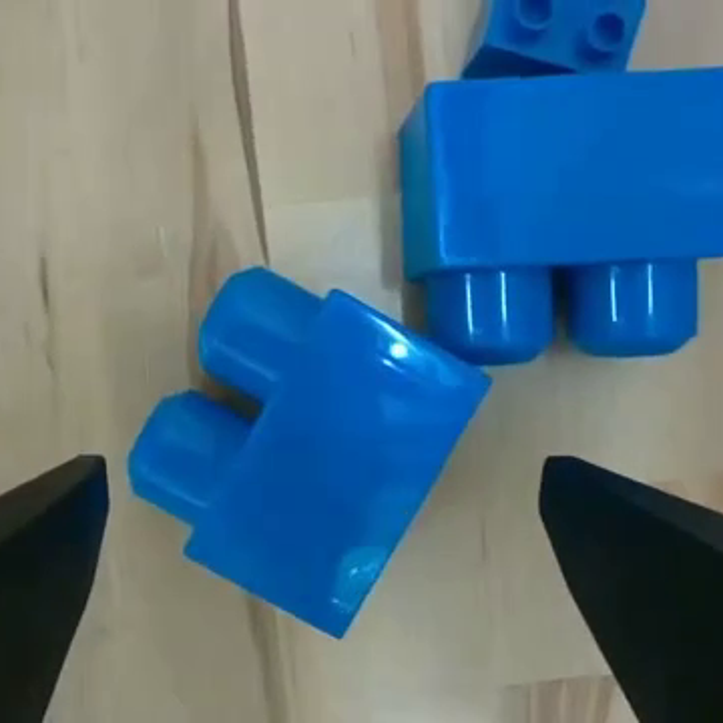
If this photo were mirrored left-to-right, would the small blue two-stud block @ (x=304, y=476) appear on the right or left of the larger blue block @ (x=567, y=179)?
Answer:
right
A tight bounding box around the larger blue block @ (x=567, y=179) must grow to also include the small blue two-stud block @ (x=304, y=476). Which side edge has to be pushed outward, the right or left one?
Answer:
left
